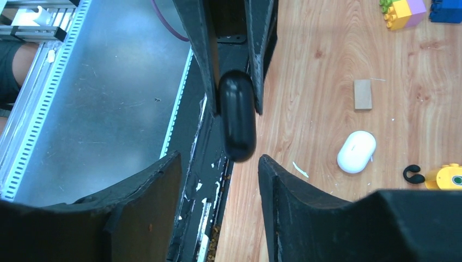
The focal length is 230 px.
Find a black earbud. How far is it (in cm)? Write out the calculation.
Location: (416, 179)
Endpoints: (409, 166), (417, 183)
Size in pixels = √((417 − 409)² + (183 − 166)²) = 19 px
Real size ≈ 2.5 cm
Distance from the camera = focal length × real size / size in pixels = 230 × 2.5 / 19 = 30.3 cm
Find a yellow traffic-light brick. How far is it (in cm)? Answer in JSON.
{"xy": [398, 15], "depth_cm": 36.7}
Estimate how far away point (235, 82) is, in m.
0.154
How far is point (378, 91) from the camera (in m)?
0.374
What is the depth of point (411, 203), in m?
0.033
